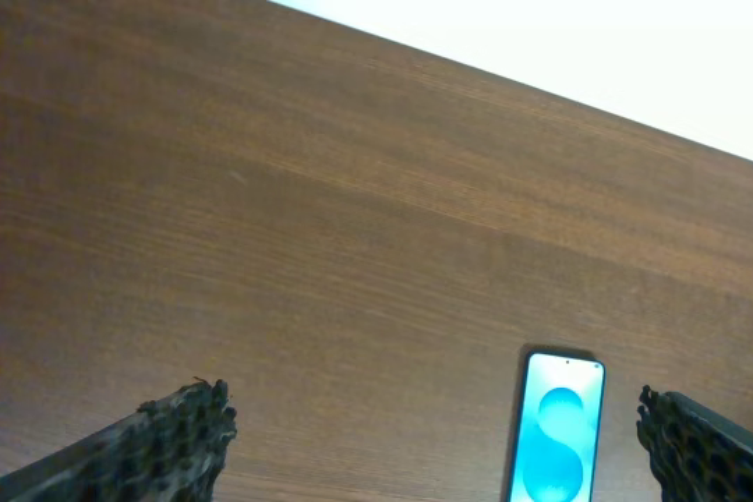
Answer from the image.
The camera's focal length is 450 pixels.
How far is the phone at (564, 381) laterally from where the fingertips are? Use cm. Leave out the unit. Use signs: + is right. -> 10.7
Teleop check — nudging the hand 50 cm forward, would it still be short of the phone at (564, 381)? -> no
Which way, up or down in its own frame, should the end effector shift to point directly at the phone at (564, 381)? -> down
